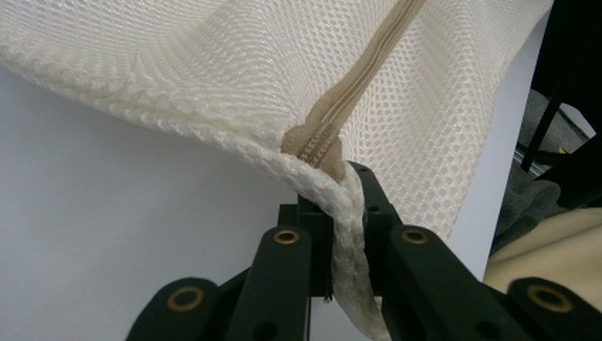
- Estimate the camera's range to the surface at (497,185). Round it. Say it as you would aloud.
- seventeen centimetres
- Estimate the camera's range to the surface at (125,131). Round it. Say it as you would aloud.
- twelve centimetres
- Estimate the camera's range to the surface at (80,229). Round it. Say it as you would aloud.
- ten centimetres
